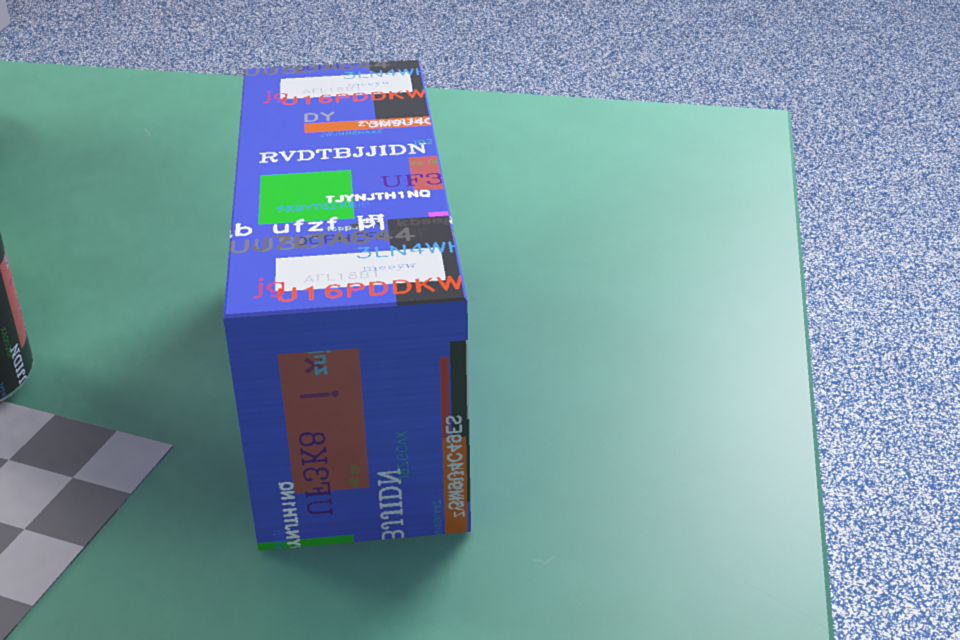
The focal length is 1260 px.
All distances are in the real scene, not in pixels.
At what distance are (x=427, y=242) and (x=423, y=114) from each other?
0.289 feet

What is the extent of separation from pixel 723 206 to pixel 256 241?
269 millimetres

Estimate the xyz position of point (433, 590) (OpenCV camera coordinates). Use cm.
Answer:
(-1.4, 8.3, 38.9)

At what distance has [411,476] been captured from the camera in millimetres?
392

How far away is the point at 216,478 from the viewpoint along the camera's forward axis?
1.415 feet

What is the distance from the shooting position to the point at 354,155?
0.43 m

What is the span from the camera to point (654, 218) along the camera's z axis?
57.2 centimetres

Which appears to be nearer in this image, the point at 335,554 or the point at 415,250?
the point at 415,250

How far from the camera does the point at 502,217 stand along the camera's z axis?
0.57 metres

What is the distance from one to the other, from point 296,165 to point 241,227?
42 millimetres

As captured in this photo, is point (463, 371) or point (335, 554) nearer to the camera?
point (463, 371)

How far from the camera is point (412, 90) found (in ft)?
1.54

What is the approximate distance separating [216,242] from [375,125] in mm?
141

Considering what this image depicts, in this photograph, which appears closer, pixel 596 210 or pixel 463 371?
pixel 463 371

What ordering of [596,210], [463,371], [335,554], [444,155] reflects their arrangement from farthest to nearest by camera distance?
1. [444,155]
2. [596,210]
3. [335,554]
4. [463,371]

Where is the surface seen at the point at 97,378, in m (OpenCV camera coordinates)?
(-0.145, 0.022, 0.478)

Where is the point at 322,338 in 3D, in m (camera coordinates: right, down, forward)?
(-0.045, 0.005, 0.358)

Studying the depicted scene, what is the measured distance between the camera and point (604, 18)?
2499 millimetres

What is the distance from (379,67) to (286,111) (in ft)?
0.16

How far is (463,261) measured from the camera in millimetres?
544

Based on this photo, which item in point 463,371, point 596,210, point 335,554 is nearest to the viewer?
point 463,371

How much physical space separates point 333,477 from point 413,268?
0.233 ft

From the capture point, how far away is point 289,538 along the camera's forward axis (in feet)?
1.31
